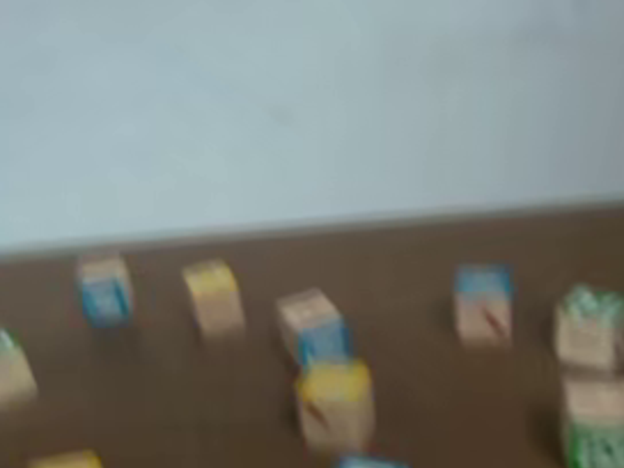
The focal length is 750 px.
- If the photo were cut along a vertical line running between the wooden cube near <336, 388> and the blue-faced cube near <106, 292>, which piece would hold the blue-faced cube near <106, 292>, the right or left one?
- left
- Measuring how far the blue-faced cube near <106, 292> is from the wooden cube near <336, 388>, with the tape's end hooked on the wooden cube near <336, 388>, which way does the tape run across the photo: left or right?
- left
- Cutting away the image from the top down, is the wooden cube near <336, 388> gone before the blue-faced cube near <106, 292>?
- no
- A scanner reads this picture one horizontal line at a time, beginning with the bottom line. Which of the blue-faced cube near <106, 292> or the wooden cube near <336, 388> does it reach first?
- the wooden cube
